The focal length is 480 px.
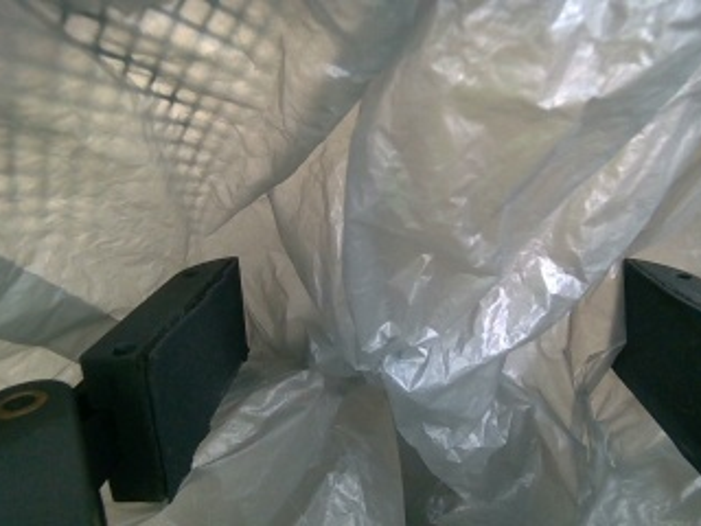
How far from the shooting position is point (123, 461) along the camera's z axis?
0.071 metres

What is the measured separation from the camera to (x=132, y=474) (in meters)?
0.071

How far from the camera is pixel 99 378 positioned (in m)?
0.067

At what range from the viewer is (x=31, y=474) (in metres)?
0.053
